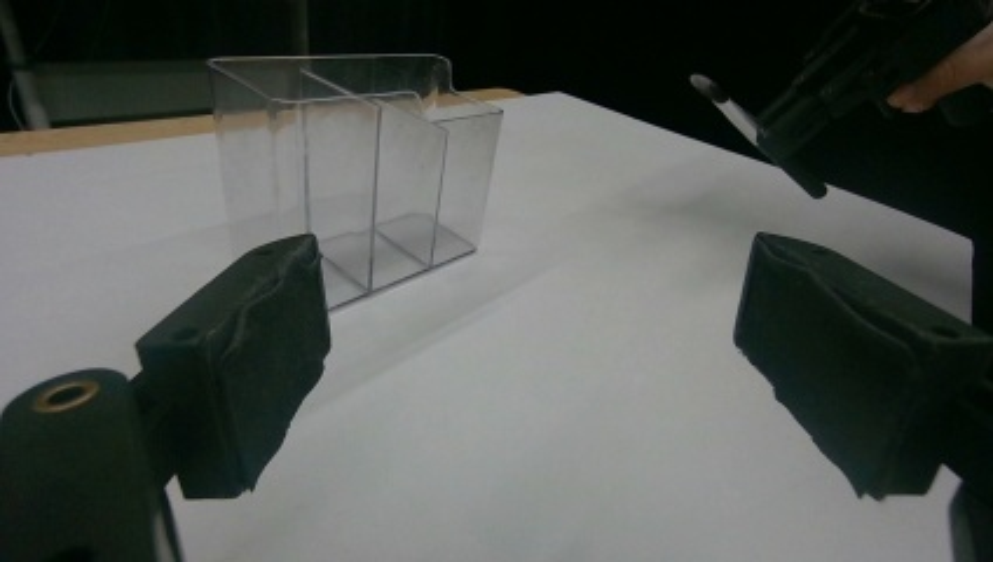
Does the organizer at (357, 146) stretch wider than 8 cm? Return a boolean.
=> true
